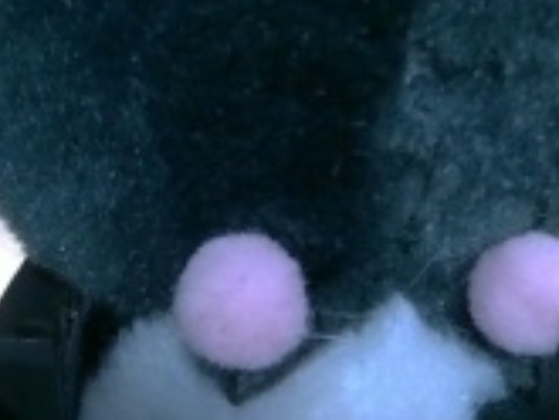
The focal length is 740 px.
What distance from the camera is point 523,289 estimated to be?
69 millimetres

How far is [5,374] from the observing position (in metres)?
0.07

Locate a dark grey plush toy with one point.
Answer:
(293, 96)

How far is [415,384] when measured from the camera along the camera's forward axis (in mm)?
72

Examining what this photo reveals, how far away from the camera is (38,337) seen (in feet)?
0.24

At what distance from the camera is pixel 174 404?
0.235 ft

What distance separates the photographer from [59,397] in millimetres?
74
